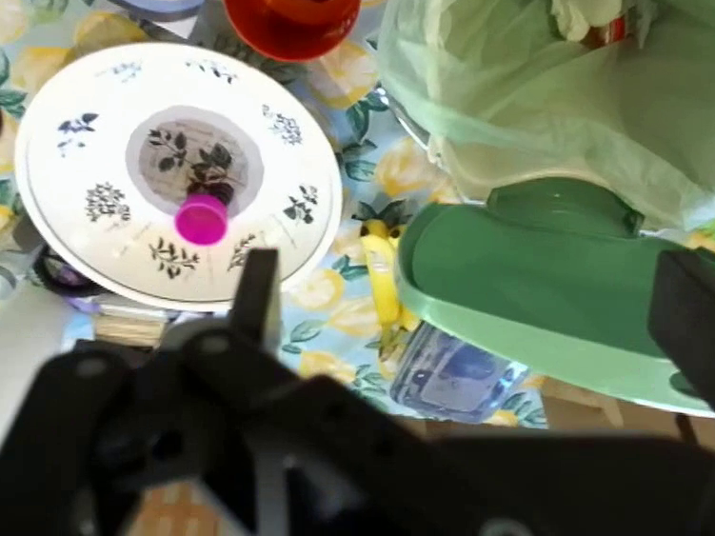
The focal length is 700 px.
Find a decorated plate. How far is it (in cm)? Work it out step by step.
Pixel: (98, 166)
Edge pixels: (29, 117), (333, 238)
Apparent size = sqrt((333 - 29)^2 + (238 - 117)^2) = 327 px
Actual size ≈ 33.7 cm
Distance from the camera = focal length * actual size / apparent size = 700 * 33.7 / 327 = 72.1 cm
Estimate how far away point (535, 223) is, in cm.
47.2
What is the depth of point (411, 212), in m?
0.797
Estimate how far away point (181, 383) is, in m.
0.112
